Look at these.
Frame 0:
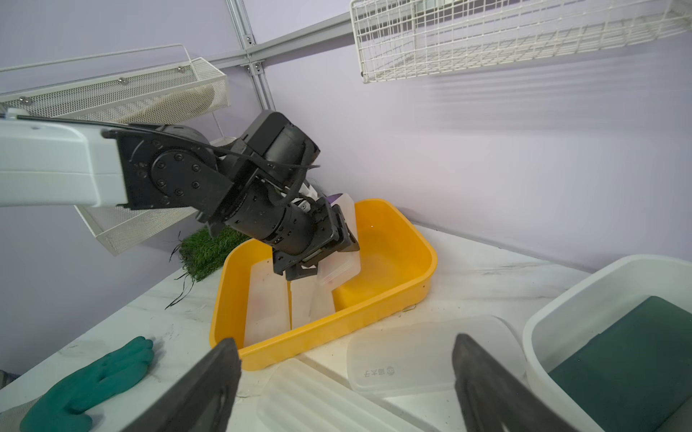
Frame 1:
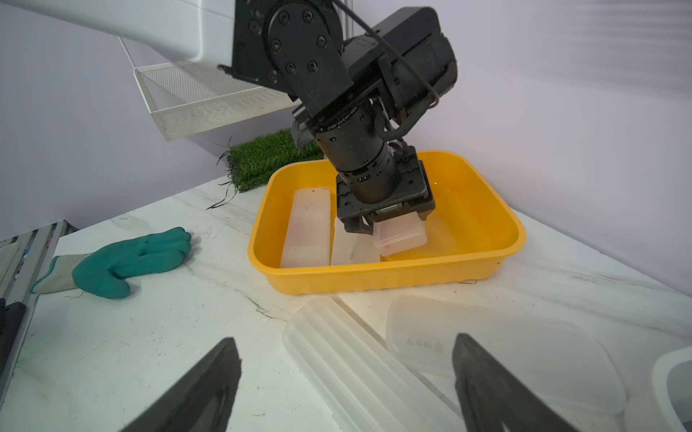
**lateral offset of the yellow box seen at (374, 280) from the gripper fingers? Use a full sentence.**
With respect to the gripper tips, the lateral displacement of the yellow box seen at (374, 280) is 4.0 centimeters right.

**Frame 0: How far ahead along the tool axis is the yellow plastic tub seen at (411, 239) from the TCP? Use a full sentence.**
The axial distance from the jaws to the yellow plastic tub seen at (411, 239) is 31.0 centimeters.

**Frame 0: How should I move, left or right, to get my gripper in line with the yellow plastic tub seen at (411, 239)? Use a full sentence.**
The yellow plastic tub seen at (411, 239) lies to the gripper's right.

